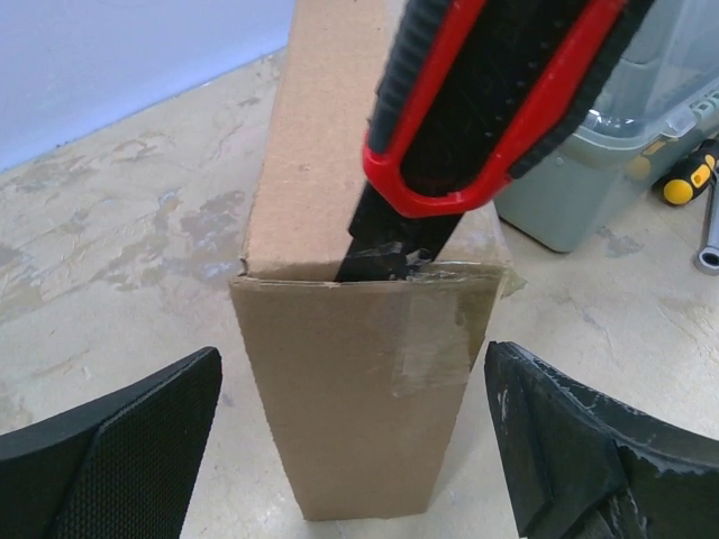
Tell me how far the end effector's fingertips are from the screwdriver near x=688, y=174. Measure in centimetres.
35.6
